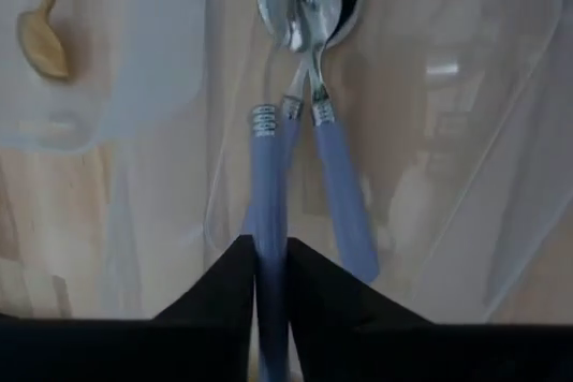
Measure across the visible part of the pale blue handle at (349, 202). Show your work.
True size ≈ 1.6 cm
Opposite edges: (329, 207), (363, 199)
Size in the image = √((363 − 329)² + (207 − 199)²) = 35 px
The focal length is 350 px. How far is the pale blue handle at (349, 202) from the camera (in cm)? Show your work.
Depth = focal length × true size ÷ size in the image = 350 × 1.6 ÷ 35 = 16.0 cm
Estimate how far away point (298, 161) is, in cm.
17.0
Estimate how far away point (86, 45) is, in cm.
19.3
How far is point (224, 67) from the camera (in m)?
0.172
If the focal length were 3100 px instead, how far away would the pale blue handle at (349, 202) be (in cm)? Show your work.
Depth = focal length × true size ÷ size in the image = 3100 × 1.6 ÷ 35 = 141.7 cm
